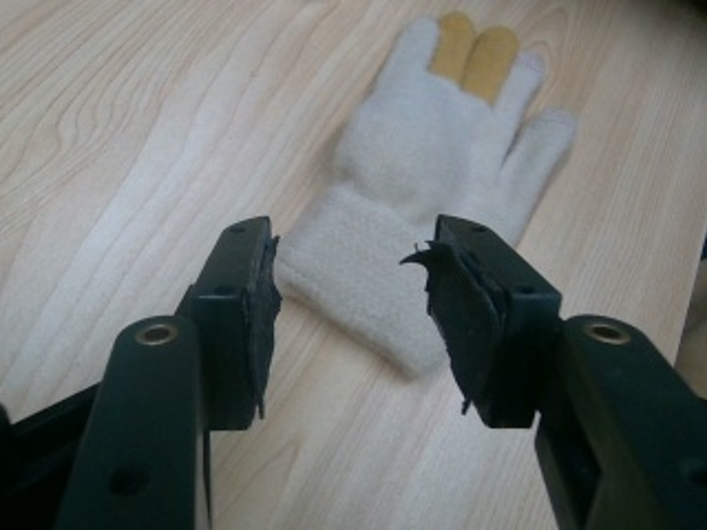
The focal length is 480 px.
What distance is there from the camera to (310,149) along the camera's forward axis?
224 mm

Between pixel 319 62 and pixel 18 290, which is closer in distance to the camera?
pixel 18 290

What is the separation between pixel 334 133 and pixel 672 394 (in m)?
0.191

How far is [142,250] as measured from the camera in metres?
0.187

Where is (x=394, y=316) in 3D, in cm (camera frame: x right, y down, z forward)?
(1.5, 1.9, 18.1)

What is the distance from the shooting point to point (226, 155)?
0.698 ft

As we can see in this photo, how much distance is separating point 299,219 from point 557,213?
0.425ft

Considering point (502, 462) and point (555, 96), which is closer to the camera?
point (502, 462)

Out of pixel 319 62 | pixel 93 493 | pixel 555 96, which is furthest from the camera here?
pixel 555 96

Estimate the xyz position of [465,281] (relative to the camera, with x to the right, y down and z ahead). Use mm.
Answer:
(21, 3, 91)

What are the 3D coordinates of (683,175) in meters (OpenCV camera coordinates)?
(0.176, -0.048, 0.267)

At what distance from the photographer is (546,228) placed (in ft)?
0.769

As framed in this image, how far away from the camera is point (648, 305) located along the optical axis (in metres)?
0.229

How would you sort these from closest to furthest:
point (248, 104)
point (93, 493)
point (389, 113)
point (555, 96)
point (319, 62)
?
point (93, 493) → point (389, 113) → point (248, 104) → point (319, 62) → point (555, 96)

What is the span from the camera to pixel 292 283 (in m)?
0.180

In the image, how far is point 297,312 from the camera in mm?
191

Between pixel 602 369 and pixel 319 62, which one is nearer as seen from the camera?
pixel 602 369

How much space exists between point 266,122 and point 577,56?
19.1 centimetres

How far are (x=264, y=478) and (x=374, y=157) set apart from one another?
0.126m

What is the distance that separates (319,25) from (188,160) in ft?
0.365

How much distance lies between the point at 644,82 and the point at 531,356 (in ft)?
0.914

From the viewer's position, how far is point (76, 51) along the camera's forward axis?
0.218 metres

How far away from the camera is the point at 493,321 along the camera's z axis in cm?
8.1
